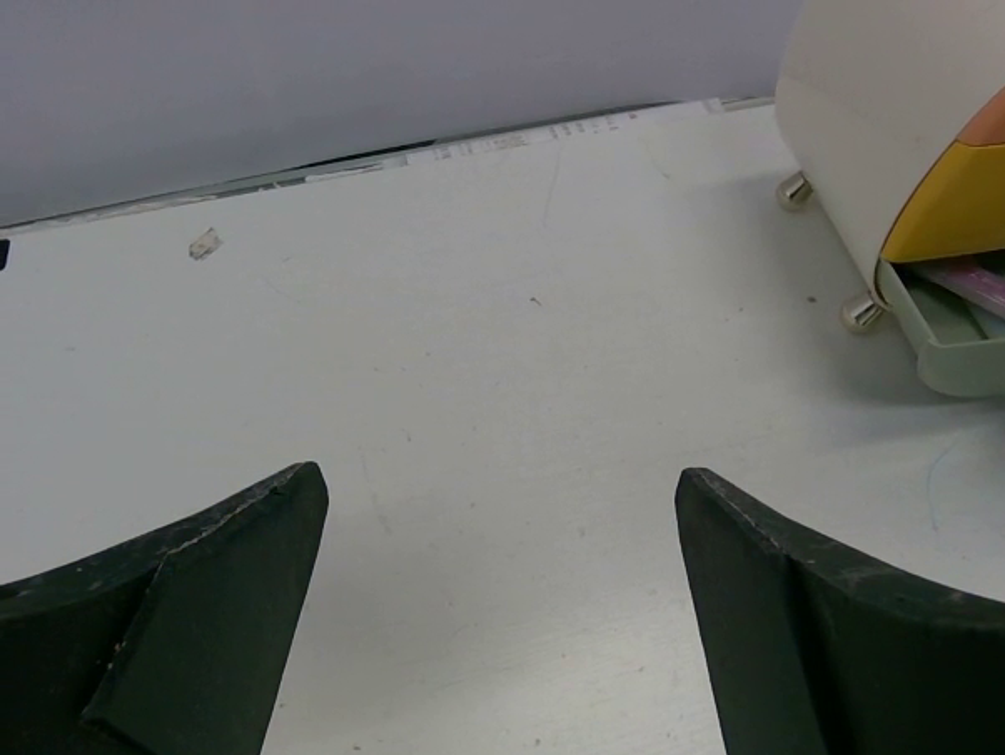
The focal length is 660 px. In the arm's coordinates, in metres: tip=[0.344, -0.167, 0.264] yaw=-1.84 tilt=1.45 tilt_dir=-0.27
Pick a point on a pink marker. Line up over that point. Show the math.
Pink marker: pixel (962, 276)
Where the gripper would land: (502, 679)
Offset right in the picture ≈ 0.304 m
Offset up in the picture ≈ 0.244 m
Picture right, in the arm's axes = (cos(yaw), sin(yaw)) = (cos(-1.84), sin(-1.84)) = (-0.266, -0.964)
Picture up, in the arm's axes = (-sin(yaw), cos(yaw)) = (0.964, -0.266)
Move = offset right × picture right + offset up × picture up = 0.304 × (-0.266, -0.964) + 0.244 × (0.964, -0.266) = (0.154, -0.358) m
Target = tip + move = (0.344, -0.167) + (0.154, -0.358) = (0.498, -0.525) m
Distance to move = √(0.154² + (-0.358)²) = 0.390 m
Lined up before the move (within 0.02 m)? 0.390 ≥ 0.02, so no
